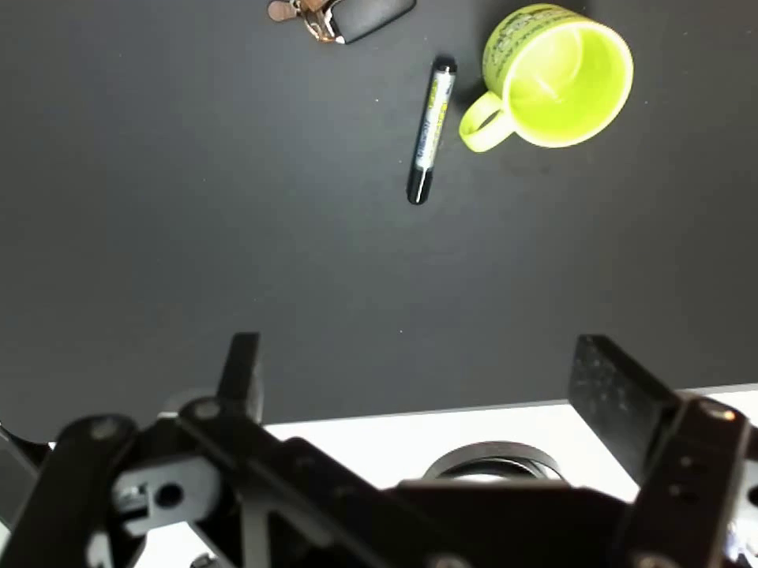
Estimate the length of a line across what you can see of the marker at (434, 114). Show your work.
Real size ≈ 13.0 cm
Opposite edges: (415, 203), (447, 57)
Apparent size = √((447 − 415)² + (203 − 57)²) = 149 px
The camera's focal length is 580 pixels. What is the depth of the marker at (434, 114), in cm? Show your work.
Distance from the camera = focal length × real size / apparent size = 580 × 13.0 / 149 = 50.6 cm
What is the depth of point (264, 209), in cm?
58.1
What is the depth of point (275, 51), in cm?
49.7
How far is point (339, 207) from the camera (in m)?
0.574
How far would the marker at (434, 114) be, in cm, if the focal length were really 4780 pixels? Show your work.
Distance from the camera = focal length × real size / apparent size = 4780 × 13.0 / 149 = 417.0 cm
